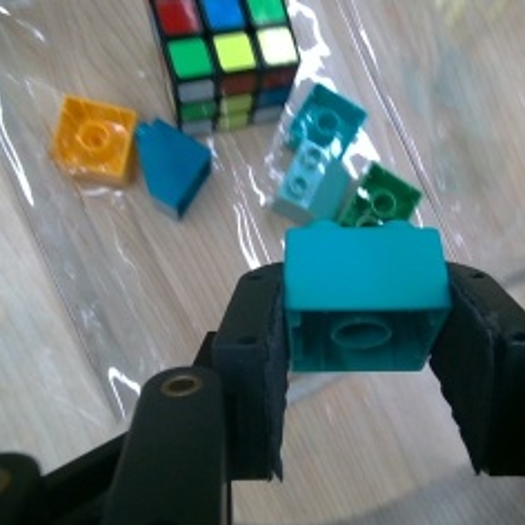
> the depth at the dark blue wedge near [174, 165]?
21.4 centimeters
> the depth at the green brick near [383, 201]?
24.6 centimeters
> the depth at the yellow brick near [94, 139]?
22.0 centimeters
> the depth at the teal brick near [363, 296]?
8.4 centimeters
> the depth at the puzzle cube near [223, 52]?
19.7 centimeters
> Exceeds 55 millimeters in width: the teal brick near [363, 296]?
No
